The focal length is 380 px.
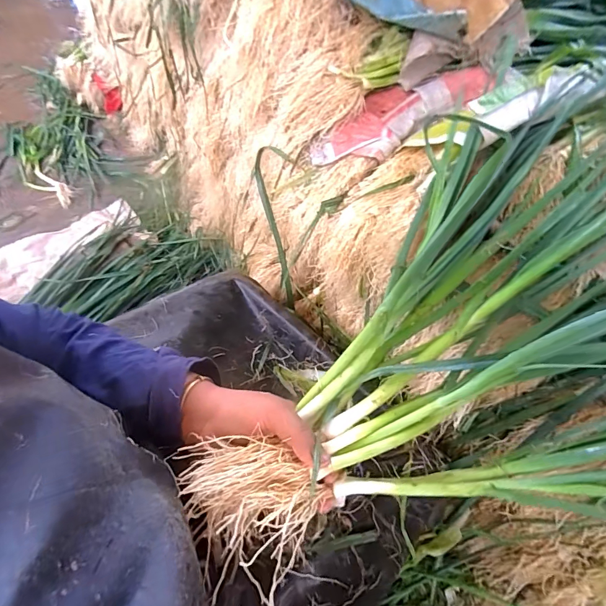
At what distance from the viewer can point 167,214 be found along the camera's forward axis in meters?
1.321

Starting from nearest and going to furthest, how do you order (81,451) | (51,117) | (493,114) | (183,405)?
(81,451)
(183,405)
(493,114)
(51,117)

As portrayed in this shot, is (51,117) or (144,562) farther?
(51,117)

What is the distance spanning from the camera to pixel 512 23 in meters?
0.644

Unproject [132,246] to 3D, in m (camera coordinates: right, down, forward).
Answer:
(-0.487, -0.160, 1.084)

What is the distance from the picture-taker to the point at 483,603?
2.037 ft

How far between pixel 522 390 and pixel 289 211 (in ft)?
1.545

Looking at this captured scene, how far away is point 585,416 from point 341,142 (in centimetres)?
51.0

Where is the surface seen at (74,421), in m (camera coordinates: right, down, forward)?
(-0.144, 0.075, 0.240)

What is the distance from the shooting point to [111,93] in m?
1.554

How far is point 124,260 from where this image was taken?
3.411 feet

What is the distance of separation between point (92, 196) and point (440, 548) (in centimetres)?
154.4

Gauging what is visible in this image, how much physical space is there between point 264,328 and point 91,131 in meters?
1.559

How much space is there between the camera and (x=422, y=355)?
13.61 inches

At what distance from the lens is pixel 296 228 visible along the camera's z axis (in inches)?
27.59

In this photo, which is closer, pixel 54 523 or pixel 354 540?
pixel 54 523

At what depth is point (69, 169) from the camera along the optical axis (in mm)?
1527

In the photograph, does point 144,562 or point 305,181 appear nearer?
point 144,562

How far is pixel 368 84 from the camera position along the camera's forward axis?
608 millimetres

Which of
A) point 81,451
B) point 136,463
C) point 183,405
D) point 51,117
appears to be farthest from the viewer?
point 51,117

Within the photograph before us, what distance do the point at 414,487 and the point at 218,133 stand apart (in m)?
0.753

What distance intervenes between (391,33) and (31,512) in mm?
719

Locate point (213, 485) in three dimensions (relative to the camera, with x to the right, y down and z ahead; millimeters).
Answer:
(-65, 132, 275)
